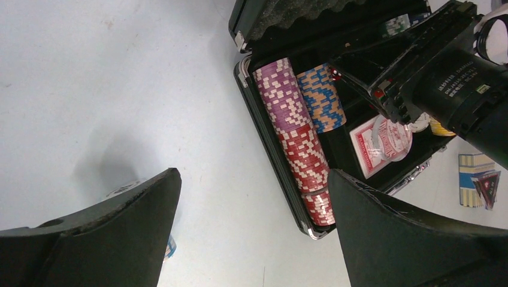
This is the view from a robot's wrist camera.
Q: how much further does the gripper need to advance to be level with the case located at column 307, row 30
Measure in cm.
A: 17.4 cm.
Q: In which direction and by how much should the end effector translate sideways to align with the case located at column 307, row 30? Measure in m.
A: 0.056 m right.
